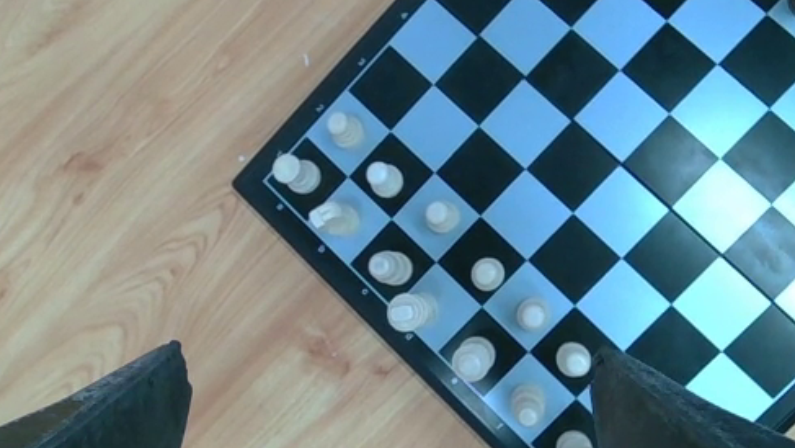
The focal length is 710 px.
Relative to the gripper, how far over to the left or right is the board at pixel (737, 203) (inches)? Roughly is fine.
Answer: 6 to the right
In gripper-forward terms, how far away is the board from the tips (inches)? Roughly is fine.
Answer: 6
